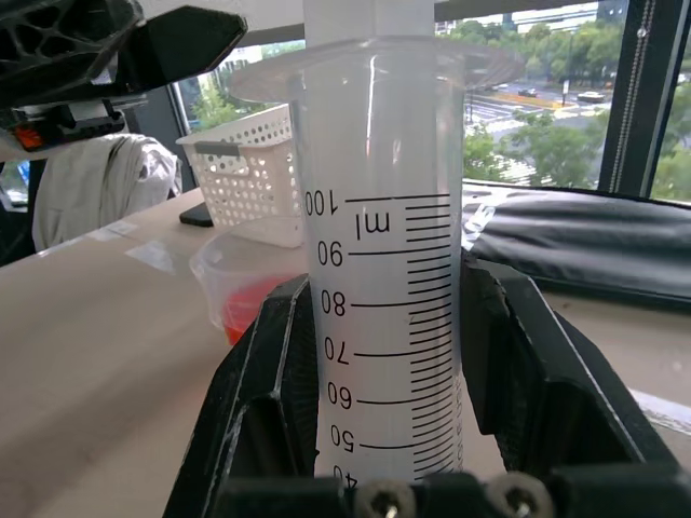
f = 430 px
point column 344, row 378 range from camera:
91 mm
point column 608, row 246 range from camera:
375 mm
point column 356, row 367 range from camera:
88 mm
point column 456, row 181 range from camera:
86 mm
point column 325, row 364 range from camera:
94 mm
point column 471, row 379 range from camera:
86 mm
